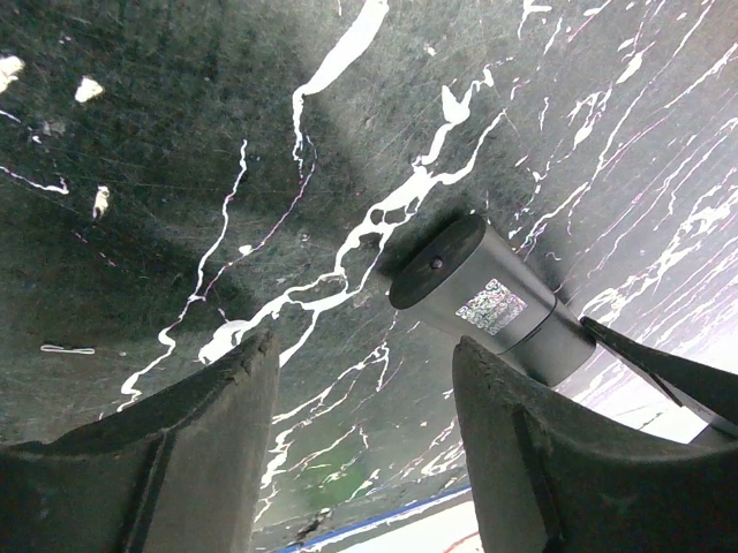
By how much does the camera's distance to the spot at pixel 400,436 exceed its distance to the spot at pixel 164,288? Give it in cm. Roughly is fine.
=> approx. 17 cm
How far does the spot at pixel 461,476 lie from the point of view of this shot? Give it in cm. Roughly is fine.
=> approx. 46 cm
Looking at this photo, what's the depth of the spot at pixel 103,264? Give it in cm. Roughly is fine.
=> approx. 11 cm
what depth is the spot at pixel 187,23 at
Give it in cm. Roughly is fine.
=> approx. 8 cm
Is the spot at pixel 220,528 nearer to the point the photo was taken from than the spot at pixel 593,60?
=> yes
